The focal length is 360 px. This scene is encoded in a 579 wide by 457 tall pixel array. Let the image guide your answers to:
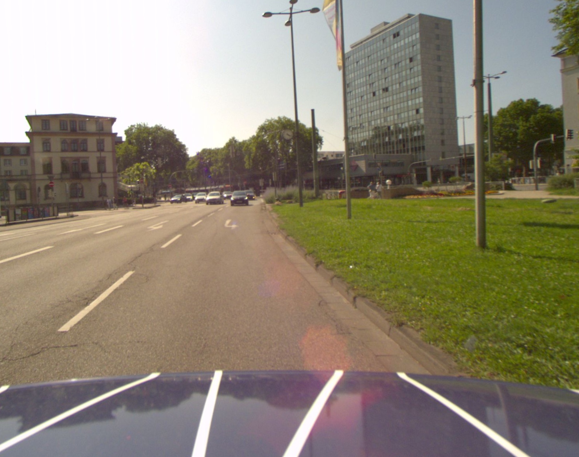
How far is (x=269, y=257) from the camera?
8.88 meters

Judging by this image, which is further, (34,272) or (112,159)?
(112,159)

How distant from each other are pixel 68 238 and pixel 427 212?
1393 cm

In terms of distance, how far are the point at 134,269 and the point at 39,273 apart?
2.03 meters

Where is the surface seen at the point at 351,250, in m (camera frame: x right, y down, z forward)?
(1.26, 0.46, 8.45)

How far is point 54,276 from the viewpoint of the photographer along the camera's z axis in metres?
6.60

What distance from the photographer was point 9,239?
13.3 metres

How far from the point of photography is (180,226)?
16.2 m

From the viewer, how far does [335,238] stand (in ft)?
33.0

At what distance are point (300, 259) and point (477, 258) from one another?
10.6 feet

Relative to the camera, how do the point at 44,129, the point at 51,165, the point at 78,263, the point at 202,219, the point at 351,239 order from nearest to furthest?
the point at 78,263, the point at 351,239, the point at 202,219, the point at 44,129, the point at 51,165

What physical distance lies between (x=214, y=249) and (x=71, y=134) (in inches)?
2295

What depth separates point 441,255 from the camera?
7763 millimetres

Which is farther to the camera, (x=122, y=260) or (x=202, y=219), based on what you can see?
(x=202, y=219)

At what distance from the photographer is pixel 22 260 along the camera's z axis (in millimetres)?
8206

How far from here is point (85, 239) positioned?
1214 centimetres

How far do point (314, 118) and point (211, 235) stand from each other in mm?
22362

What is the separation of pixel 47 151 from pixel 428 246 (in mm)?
62138

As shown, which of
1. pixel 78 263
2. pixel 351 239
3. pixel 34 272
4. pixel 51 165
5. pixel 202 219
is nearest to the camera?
pixel 34 272

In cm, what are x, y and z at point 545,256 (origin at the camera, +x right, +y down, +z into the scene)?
(433, 44, 737)

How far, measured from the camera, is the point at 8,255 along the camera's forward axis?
913 centimetres

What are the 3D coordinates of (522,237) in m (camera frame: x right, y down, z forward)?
(5.05, 0.15, 9.31)

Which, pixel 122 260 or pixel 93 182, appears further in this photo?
pixel 93 182
